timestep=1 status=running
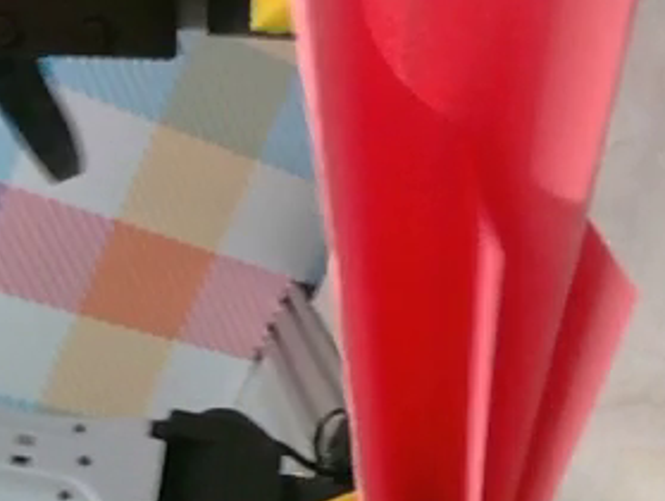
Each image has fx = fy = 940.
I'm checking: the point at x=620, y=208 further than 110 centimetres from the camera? no
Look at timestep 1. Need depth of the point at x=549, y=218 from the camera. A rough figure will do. 6 centimetres
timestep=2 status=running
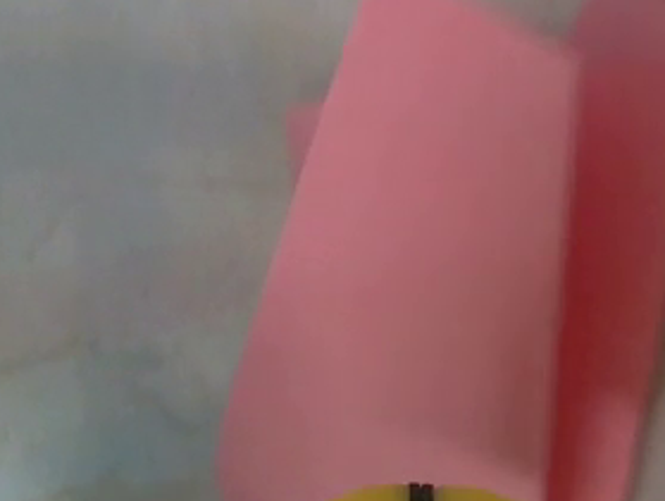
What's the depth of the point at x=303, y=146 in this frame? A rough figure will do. 15 centimetres
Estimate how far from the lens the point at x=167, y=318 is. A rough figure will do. 20 centimetres
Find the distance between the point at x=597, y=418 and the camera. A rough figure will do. 12 centimetres
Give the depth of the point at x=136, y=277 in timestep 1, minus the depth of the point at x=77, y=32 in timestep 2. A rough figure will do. 60 centimetres
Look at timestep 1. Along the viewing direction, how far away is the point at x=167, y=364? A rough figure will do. 84 centimetres
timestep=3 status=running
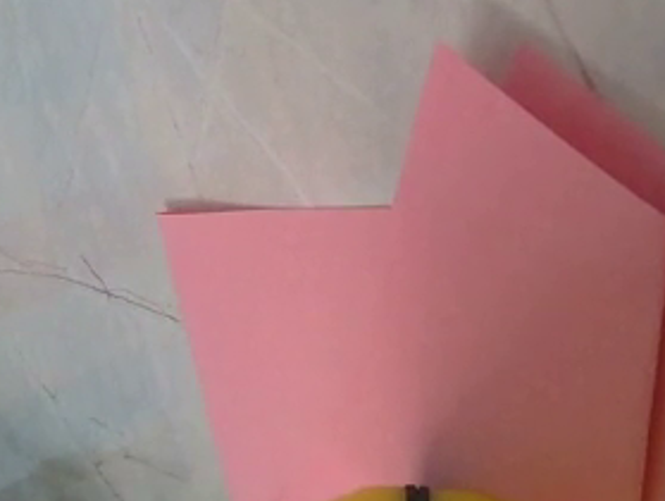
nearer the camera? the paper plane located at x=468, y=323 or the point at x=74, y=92 the paper plane located at x=468, y=323
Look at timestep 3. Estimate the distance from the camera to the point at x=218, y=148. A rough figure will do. 10 centimetres
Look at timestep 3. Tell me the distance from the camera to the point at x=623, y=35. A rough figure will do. 6 centimetres
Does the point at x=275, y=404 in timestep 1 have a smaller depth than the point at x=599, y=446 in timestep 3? no
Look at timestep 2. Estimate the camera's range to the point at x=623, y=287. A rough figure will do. 11 centimetres
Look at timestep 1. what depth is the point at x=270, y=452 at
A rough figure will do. 52 centimetres
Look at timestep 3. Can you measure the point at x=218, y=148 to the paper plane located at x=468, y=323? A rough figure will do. 4 centimetres
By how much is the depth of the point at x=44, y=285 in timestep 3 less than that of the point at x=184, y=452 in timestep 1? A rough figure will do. 34 centimetres
